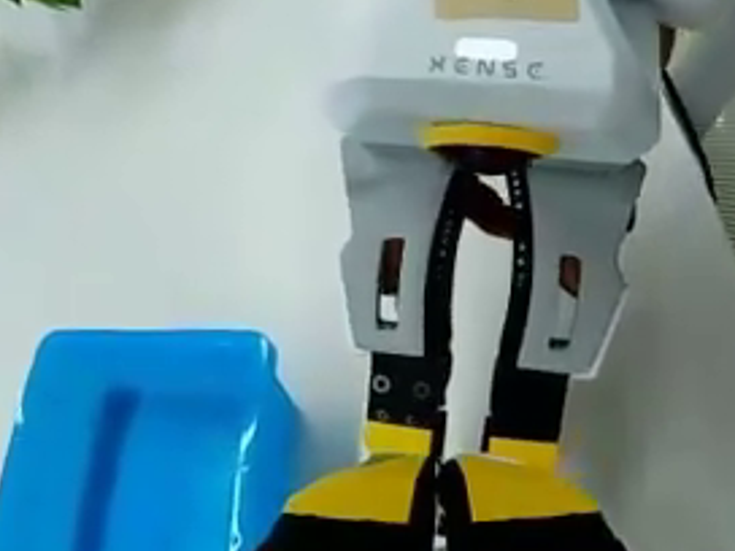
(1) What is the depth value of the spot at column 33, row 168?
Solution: 423 millimeters
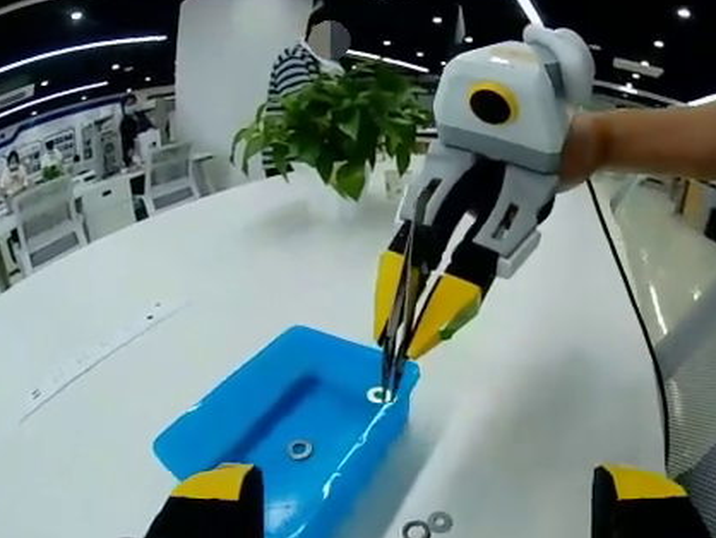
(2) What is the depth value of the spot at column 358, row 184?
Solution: 663 millimeters
